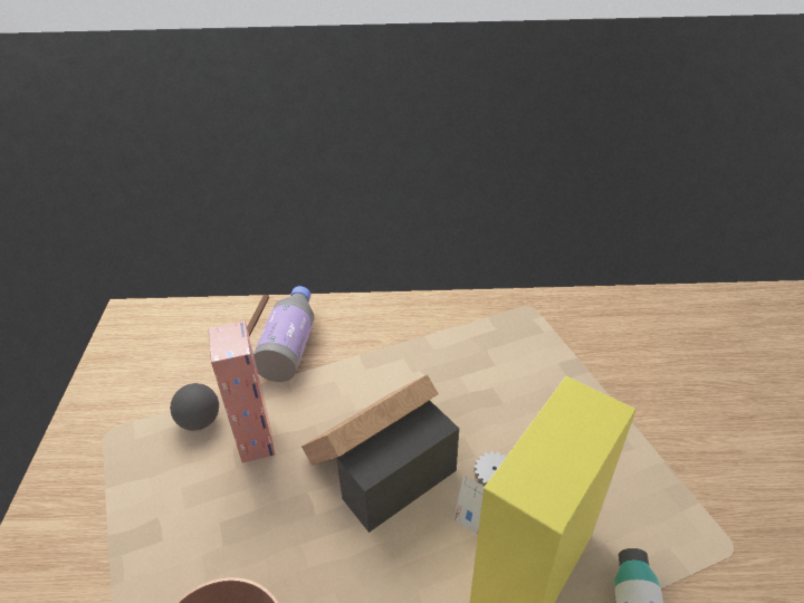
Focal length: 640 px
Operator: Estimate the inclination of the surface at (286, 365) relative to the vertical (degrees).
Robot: 1°
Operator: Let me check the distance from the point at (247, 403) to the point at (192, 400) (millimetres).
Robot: 110 mm
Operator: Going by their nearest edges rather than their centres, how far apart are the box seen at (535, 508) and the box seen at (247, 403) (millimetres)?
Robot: 299 mm
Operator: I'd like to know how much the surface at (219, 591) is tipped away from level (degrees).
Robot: 88°
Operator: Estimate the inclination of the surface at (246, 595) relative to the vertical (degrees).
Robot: 3°
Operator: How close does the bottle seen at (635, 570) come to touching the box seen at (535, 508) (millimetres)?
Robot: 33 mm
